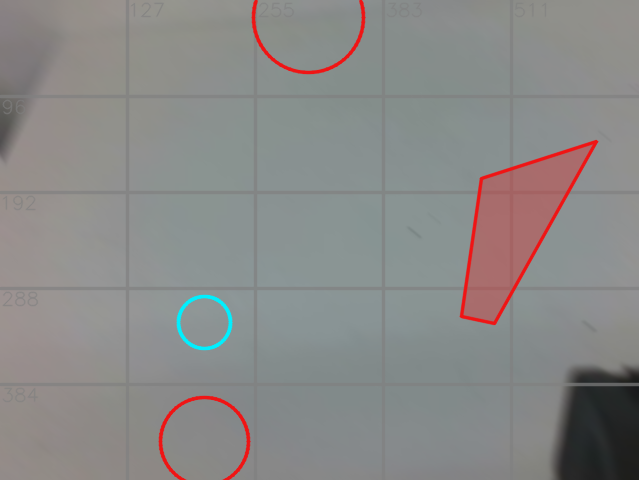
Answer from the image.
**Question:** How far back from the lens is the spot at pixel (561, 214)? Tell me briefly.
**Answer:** I'd say 0.374m.

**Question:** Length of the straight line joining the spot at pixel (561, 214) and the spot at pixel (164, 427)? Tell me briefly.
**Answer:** 0.218m

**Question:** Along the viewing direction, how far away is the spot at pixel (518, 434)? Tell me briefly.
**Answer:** Close to 0.282m.

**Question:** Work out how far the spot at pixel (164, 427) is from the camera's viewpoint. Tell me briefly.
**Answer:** The depth is 0.304m.

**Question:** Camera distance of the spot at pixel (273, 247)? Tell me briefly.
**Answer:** It's about 0.379m away.

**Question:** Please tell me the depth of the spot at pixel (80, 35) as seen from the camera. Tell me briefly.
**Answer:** 0.590m or so.

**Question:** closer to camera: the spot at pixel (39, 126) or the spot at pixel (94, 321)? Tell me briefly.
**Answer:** It looks like the spot at pixel (94, 321) is nearer.

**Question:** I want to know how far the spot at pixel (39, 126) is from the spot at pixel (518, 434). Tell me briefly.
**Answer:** My estimate is 0.369m.

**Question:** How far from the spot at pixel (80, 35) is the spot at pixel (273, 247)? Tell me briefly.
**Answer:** Approximately 0.312m.

